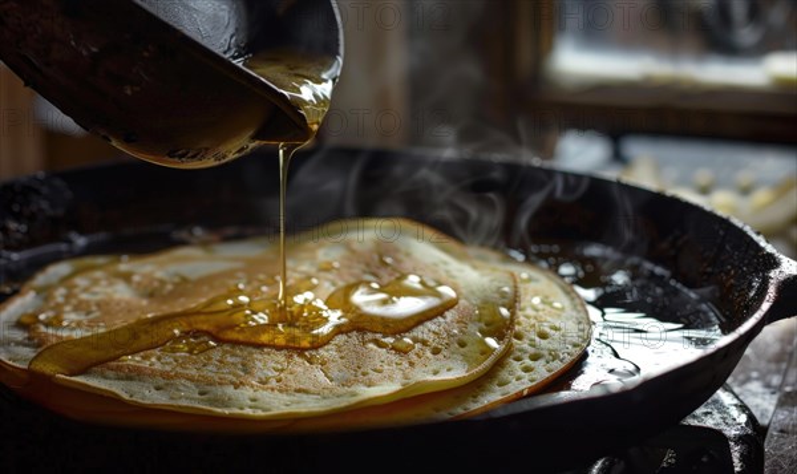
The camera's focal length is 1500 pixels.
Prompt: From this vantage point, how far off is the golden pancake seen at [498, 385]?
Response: 487 millimeters

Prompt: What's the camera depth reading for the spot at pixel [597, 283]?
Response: 590 millimeters

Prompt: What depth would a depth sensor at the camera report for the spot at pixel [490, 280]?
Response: 568 millimeters

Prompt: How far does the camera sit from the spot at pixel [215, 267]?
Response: 597 millimeters

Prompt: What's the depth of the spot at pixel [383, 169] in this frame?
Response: 701 millimeters

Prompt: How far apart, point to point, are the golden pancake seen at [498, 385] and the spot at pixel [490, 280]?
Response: 87 millimeters

